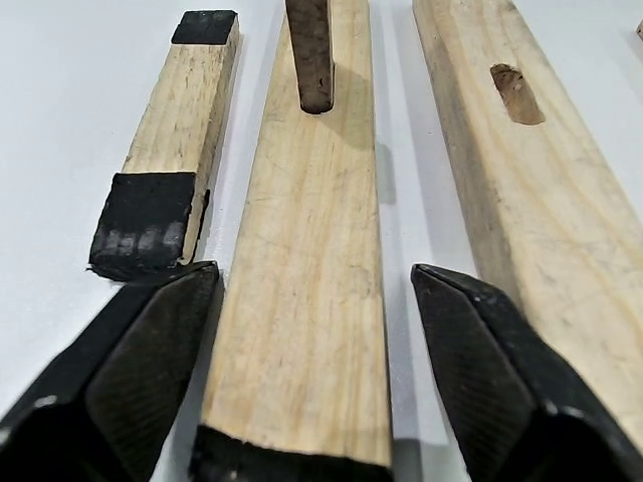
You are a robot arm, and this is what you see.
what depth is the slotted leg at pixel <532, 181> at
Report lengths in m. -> That's 0.090m.
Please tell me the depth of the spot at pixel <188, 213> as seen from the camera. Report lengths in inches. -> The spot at pixel <188, 213> sits about 3.8in away.
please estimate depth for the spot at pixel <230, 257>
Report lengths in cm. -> It's 10.5cm away.
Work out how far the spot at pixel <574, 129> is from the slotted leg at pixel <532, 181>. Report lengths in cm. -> Approximately 3.1cm.
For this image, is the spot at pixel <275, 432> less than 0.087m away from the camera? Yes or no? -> yes
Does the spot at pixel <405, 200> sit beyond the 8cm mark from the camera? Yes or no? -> yes
